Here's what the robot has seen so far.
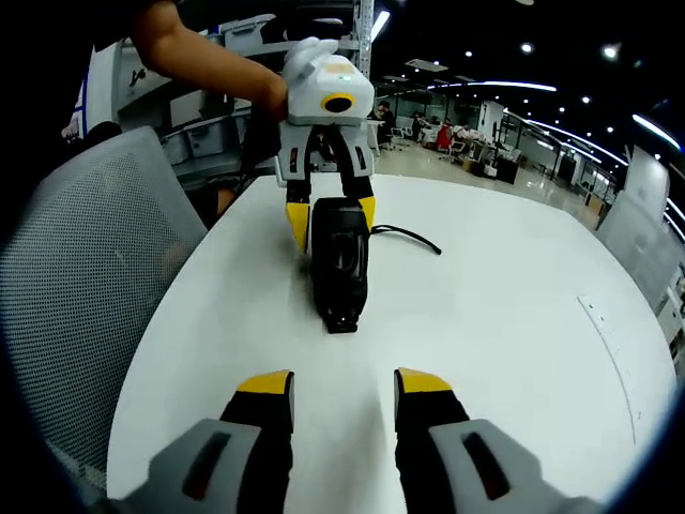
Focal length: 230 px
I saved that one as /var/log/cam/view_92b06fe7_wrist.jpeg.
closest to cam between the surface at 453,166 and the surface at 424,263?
the surface at 424,263
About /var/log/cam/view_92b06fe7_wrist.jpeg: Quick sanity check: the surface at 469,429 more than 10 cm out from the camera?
no
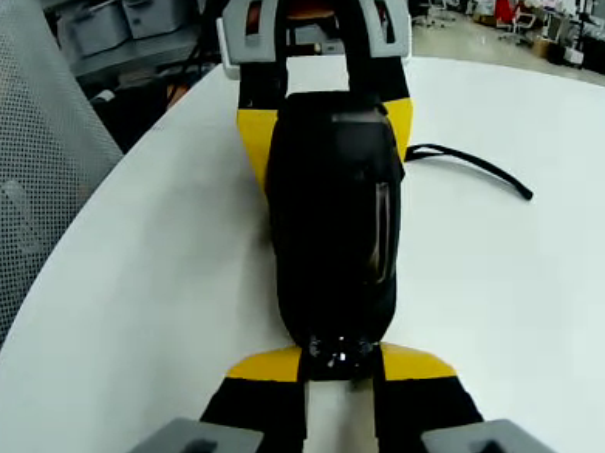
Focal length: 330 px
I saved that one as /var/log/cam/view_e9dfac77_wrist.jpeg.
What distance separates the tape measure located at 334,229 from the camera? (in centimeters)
~10.3 cm
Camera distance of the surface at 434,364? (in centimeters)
~8.8 cm
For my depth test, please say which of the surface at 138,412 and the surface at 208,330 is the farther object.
the surface at 208,330
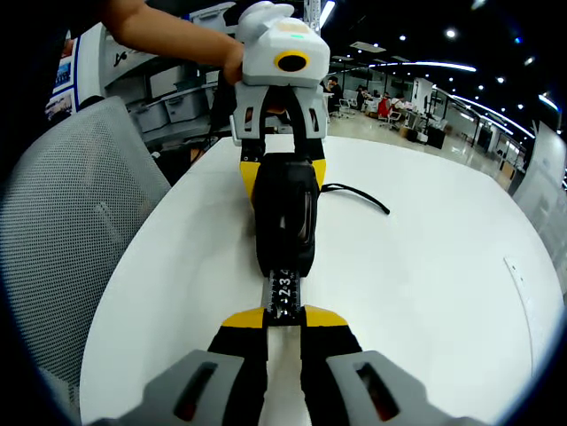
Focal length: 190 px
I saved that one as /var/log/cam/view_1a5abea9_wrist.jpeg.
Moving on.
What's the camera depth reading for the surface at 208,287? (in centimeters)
~14.6 cm
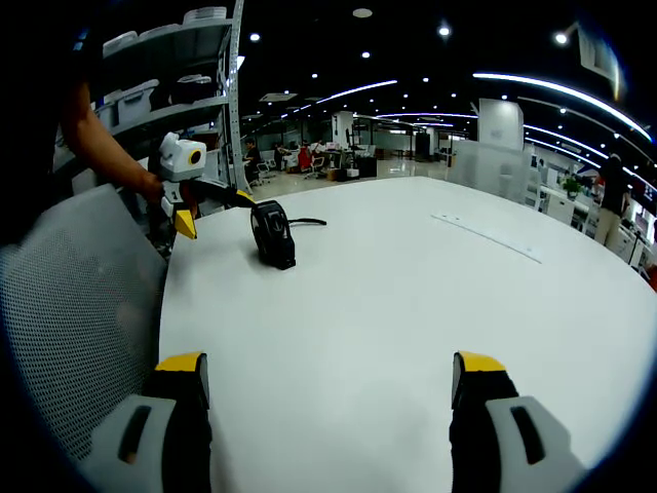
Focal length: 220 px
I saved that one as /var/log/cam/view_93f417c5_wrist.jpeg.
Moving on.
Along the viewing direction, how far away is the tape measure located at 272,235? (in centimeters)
~30.1 cm
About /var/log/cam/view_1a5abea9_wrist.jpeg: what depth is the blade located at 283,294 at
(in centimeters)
~12.5 cm
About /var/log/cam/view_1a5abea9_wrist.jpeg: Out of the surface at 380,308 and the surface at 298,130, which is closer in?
the surface at 380,308
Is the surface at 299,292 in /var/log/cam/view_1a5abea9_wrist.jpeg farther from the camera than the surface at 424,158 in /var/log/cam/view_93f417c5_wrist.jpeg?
no
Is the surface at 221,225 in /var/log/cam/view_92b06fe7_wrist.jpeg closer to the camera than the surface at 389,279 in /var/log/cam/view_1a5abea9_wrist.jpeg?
no
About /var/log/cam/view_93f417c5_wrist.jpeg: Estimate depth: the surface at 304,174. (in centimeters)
~523.9 cm
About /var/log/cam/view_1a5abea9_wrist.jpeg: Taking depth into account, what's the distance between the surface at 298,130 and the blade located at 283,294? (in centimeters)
~15.2 cm
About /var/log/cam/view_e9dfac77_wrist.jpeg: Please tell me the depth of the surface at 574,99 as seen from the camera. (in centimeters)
~31.7 cm
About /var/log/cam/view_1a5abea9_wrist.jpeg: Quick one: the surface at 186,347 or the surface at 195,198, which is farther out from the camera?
the surface at 195,198
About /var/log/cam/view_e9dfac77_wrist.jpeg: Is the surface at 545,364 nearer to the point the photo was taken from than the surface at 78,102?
yes
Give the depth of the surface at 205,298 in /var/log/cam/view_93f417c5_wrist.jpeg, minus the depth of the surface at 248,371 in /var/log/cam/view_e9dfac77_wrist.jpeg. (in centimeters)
15.9 cm
